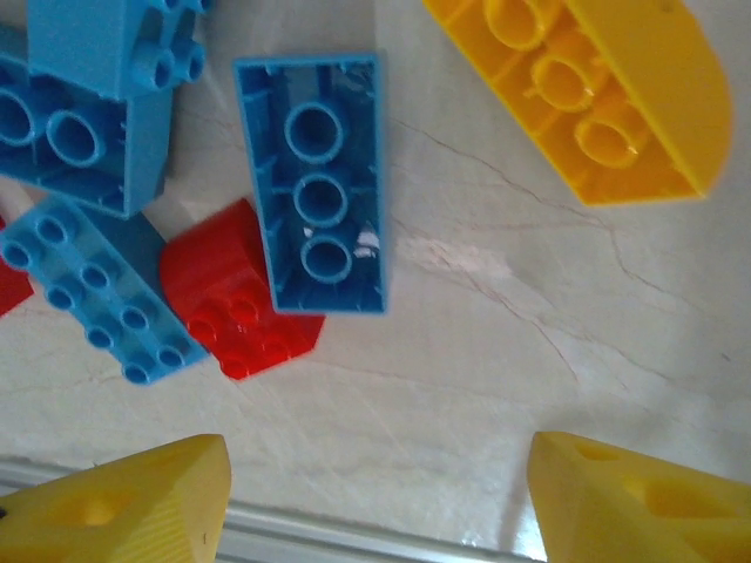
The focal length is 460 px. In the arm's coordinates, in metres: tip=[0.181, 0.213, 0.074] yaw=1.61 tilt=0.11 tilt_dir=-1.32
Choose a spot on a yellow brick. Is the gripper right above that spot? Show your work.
Yellow brick: pixel (587, 89)
Spot straight below the gripper: (396, 300)
Gap right in the picture ≈ 0.039 m
Gap up in the picture ≈ 0.066 m
Picture right, in the arm's axes = (cos(yaw), sin(yaw)) = (cos(1.61), sin(1.61)) = (-0.039, 0.999)
Picture up, in the arm's axes = (-sin(yaw), cos(yaw)) = (-0.999, -0.039)
Move = gap right × picture right + gap up × picture up = 0.039 × (-0.039, 0.999) + 0.066 × (-0.999, -0.039) = (-0.067, 0.036) m
New position = tip + move = (0.181, 0.213) + (-0.067, 0.036) = (0.114, 0.249) m
Length of the move = √((-0.067)² + 0.036²) = 0.076 m
Lined up (within 0.02 m)? 0.076 ≥ 0.02, so no
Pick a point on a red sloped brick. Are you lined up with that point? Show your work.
Red sloped brick: pixel (241, 305)
Spot straight below the gripper: (396, 300)
Gap right in the picture ≈ -0.043 m
Gap up in the picture ≈ 0.009 m
Picture right, in the arm's axes = (cos(yaw), sin(yaw)) = (cos(1.61), sin(1.61)) = (-0.039, 0.999)
Picture up, in the arm's axes = (-sin(yaw), cos(yaw)) = (-0.999, -0.039)
Move = gap right × picture right + gap up × picture up = -0.043 × (-0.039, 0.999) + 0.009 × (-0.999, -0.039) = (-0.007, -0.043) m
New position = tip + move = (0.181, 0.213) + (-0.007, -0.043) = (0.174, 0.170) m
Length of the move = √((-0.007)² + (-0.043)²) = 0.044 m
Lined up (within 0.02 m)? 0.044 ≥ 0.02, so no
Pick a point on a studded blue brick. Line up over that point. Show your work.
Studded blue brick: pixel (101, 293)
Spot straight below the gripper: (396, 300)
Gap right in the picture ≈ -0.087 m
Gap up in the picture ≈ 0.010 m
Picture right, in the arm's axes = (cos(yaw), sin(yaw)) = (cos(1.61), sin(1.61)) = (-0.039, 0.999)
Picture up, in the arm's axes = (-sin(yaw), cos(yaw)) = (-0.999, -0.039)
Move = gap right × picture right + gap up × picture up = -0.087 × (-0.039, 0.999) + 0.010 × (-0.999, -0.039) = (-0.007, -0.087) m
New position = tip + move = (0.181, 0.213) + (-0.007, -0.087) = (0.174, 0.126) m
Length of the move = √((-0.007)² + (-0.087)²) = 0.087 m
Lined up before moving (within 0.02 m)? 0.087 ≥ 0.02, so no
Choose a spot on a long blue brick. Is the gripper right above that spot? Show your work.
Long blue brick: pixel (315, 182)
Spot straight below the gripper: (396, 300)
Gap right in the picture ≈ -0.019 m
Gap up in the picture ≈ 0.044 m
Picture right, in the arm's axes = (cos(yaw), sin(yaw)) = (cos(1.61), sin(1.61)) = (-0.039, 0.999)
Picture up, in the arm's axes = (-sin(yaw), cos(yaw)) = (-0.999, -0.039)
Move = gap right × picture right + gap up × picture up = -0.019 × (-0.039, 0.999) + 0.044 × (-0.999, -0.039) = (-0.043, -0.021) m
New position = tip + move = (0.181, 0.213) + (-0.043, -0.021) = (0.138, 0.192) m
Length of the move = √((-0.043)² + (-0.021)²) = 0.048 m
Lined up (within 0.02 m)? 0.048 ≥ 0.02, so no
